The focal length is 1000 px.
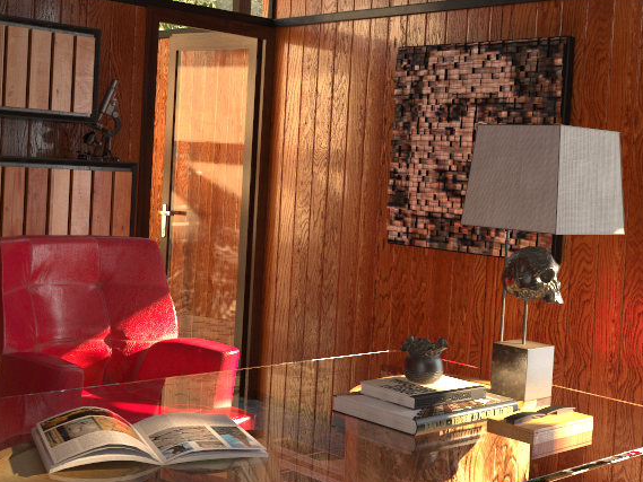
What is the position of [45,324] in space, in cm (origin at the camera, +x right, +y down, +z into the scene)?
(-87, 26, 326)

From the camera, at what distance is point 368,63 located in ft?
15.1

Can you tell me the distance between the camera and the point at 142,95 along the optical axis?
4.66 metres

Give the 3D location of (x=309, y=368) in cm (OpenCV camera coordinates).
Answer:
(-3, 37, 296)

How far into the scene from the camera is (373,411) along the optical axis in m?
2.36

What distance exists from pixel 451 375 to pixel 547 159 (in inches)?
30.8

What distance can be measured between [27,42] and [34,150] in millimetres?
562

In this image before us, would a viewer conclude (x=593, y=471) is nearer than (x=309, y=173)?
Yes

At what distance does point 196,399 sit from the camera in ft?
8.29

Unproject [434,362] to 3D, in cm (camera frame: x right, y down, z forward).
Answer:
(28, 30, 246)

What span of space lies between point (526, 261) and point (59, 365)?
4.19 ft

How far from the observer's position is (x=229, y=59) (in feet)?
17.3

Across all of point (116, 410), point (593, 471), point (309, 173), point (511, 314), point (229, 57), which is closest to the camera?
point (116, 410)

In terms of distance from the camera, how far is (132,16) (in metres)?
4.60

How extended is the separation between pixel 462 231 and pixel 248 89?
5.37ft

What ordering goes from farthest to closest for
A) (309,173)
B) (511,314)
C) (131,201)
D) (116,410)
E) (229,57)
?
1. (229,57)
2. (309,173)
3. (131,201)
4. (511,314)
5. (116,410)

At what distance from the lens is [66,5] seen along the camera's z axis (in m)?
4.38

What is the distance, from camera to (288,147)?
16.6 feet

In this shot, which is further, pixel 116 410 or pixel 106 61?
pixel 106 61

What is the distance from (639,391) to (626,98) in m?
1.06

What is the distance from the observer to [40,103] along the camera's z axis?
4015mm

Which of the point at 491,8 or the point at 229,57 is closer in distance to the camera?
the point at 491,8

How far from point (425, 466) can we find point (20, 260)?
1673 mm
